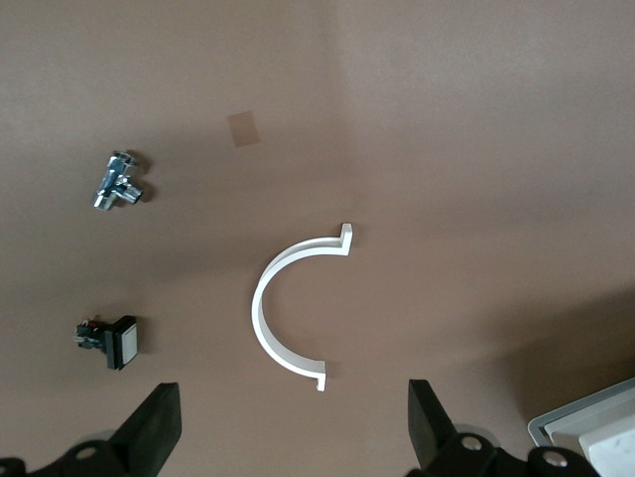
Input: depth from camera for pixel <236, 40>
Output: The camera is 13.1in from pixel <236, 40>.
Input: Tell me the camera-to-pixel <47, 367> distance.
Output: About 17.6in from the camera.
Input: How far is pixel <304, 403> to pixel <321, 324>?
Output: It's about 4.6in.
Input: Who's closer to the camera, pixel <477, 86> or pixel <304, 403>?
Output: I'd say pixel <477, 86>.
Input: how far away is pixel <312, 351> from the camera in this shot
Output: 17.6in from the camera.
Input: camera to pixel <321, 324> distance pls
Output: Around 17.1in.
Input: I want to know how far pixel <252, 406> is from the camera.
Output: Roughly 18.7in.
